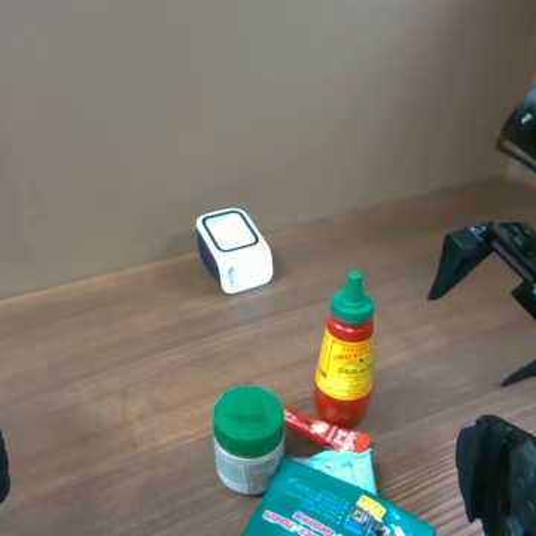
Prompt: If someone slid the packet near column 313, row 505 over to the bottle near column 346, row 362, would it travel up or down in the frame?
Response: Up

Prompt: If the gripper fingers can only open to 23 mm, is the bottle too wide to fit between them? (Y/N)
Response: Y

